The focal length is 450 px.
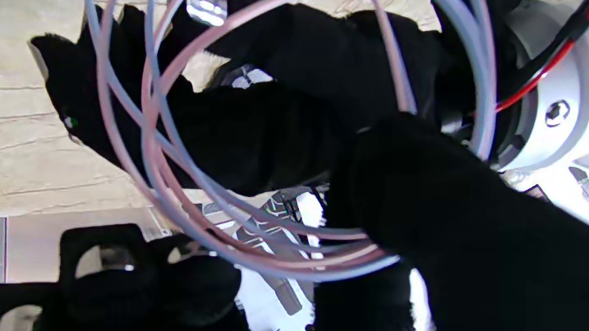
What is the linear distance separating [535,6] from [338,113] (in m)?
0.10

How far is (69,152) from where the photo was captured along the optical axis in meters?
0.41

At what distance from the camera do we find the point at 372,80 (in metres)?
0.17

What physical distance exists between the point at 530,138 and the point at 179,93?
0.492 ft

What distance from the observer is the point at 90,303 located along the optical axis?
79 mm

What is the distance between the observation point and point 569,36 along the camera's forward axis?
0.648 feet

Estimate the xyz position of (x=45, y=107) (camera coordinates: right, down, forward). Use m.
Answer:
(-0.201, -0.049, 0.339)

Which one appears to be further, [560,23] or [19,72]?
[19,72]

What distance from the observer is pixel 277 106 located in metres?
0.17

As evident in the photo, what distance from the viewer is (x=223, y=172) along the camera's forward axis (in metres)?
0.16

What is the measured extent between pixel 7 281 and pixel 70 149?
202 mm

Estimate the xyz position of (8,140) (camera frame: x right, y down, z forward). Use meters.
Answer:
(-0.241, -0.023, 0.346)

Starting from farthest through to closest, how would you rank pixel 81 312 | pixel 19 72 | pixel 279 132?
pixel 19 72 > pixel 279 132 > pixel 81 312

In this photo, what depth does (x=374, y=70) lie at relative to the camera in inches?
6.76

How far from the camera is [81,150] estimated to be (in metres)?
0.42

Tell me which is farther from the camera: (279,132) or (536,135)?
(536,135)

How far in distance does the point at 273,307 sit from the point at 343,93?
0.97m
